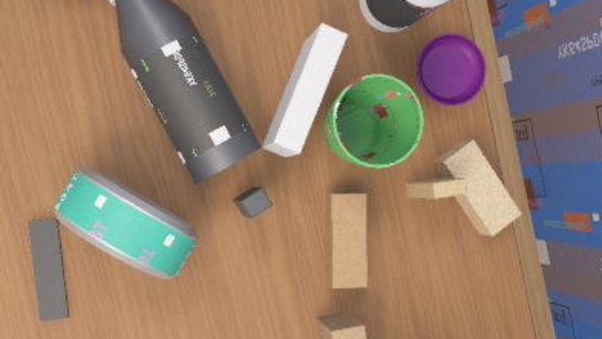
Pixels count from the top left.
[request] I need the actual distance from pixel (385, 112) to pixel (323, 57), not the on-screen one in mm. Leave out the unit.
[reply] 67
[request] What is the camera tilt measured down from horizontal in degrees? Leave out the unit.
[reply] 80
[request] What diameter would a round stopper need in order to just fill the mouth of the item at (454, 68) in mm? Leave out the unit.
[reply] 48
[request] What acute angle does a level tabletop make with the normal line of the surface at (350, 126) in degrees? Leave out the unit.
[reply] 90
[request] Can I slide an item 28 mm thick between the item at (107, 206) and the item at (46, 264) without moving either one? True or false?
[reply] False
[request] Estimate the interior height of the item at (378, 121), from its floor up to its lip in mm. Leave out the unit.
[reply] 70
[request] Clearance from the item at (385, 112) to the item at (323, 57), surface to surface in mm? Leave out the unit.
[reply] 8
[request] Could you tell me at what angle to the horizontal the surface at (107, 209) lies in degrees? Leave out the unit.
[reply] 17
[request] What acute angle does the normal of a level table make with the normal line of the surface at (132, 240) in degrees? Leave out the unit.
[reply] 11
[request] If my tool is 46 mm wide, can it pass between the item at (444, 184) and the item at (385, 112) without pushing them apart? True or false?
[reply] False
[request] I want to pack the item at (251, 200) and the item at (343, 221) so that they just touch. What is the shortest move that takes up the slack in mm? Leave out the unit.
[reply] 44
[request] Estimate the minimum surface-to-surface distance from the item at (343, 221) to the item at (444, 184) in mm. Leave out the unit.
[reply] 34
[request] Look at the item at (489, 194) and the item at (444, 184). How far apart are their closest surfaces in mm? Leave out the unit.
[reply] 5
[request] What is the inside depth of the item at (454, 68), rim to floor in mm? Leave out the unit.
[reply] 8
